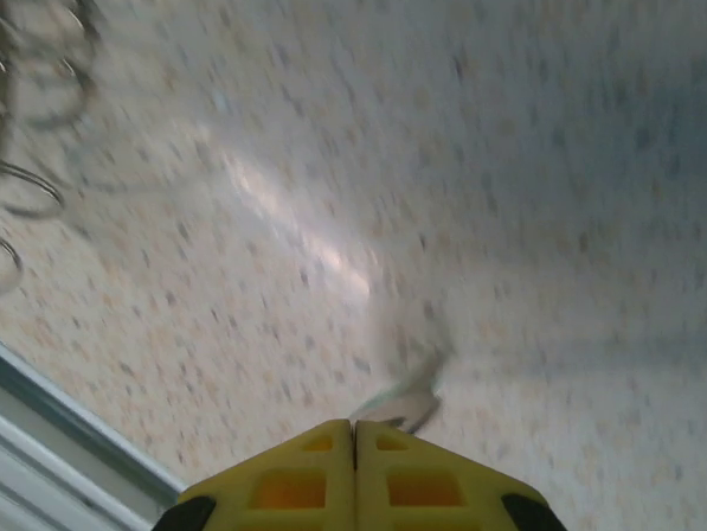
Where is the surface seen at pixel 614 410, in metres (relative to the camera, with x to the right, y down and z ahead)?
(0.077, 0.043, 0.137)

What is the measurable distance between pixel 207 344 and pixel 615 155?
12.9 centimetres

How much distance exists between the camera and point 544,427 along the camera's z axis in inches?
5.63

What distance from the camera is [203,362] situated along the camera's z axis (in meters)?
0.155

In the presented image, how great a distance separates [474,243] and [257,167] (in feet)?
0.202

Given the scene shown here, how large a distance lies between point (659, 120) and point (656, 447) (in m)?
0.097

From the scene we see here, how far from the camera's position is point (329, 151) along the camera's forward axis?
0.395 ft

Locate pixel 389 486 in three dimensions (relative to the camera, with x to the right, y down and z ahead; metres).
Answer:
(0.005, 0.033, 0.069)

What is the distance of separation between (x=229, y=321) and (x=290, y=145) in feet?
0.197

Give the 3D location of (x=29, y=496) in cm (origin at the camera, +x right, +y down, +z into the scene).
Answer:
(-14.7, 10.5, 20.5)

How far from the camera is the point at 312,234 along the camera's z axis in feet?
0.428

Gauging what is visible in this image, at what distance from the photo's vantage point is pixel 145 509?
0.653 feet

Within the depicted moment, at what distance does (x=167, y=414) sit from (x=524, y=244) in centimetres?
13.6

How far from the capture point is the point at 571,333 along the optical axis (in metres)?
0.129

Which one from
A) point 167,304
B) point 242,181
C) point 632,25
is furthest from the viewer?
point 167,304

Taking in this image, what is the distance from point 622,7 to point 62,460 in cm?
24.4

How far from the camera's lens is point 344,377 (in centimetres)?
14.8

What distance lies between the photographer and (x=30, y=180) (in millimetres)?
138

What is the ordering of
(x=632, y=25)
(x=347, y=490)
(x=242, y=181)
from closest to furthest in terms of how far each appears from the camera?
(x=347, y=490)
(x=632, y=25)
(x=242, y=181)

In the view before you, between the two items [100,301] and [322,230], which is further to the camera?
[100,301]

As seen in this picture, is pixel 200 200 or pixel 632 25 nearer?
pixel 632 25

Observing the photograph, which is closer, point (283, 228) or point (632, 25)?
point (632, 25)

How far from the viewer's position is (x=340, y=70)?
0.112 m
